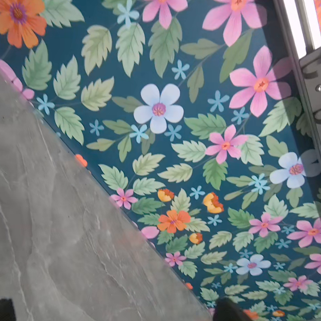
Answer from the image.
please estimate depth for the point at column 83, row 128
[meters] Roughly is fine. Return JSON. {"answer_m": 0.44}
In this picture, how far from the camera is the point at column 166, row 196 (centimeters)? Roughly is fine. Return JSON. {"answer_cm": 54}
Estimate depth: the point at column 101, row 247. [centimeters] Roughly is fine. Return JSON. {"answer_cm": 38}
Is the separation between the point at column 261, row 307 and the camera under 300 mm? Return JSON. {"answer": false}
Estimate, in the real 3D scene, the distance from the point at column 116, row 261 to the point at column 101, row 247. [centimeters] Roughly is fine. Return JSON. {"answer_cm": 4}
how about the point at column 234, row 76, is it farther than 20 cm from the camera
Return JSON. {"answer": true}
